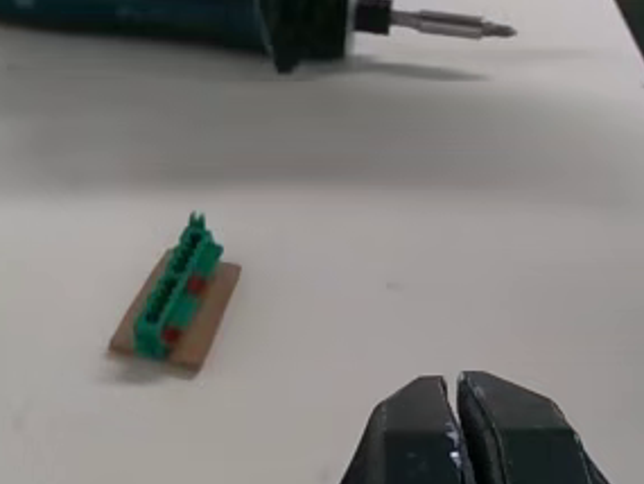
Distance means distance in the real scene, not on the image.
Q: Measure the spot at (376, 290) to the spot at (290, 279), straight line. Tell me briefly.
A: About 0.026 m, straight-line.
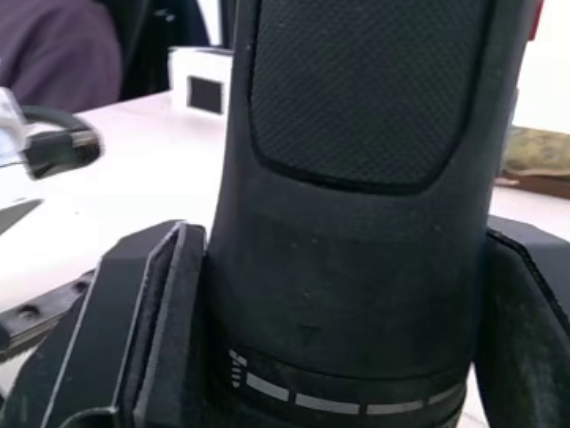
Q: Measure the spot at (40, 15) to the spot at (182, 242), straight line. Tell me briefly.
A: About 0.915 m, straight-line.
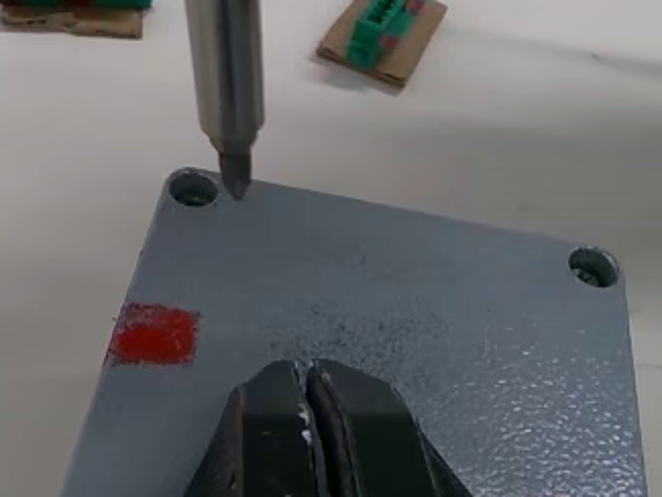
Q: Measure the spot at (371, 328) to the spot at (178, 233), straight line. Tell me briefly.
A: About 0.031 m, straight-line.
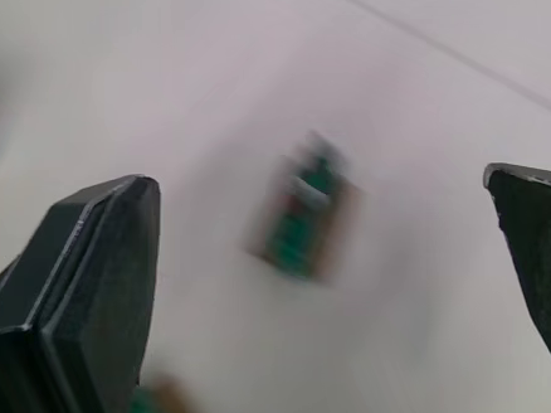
Q: Measure the spot at (91, 385) to the spot at (19, 262), straight line. Tell me briefly.
A: About 0.018 m, straight-line.
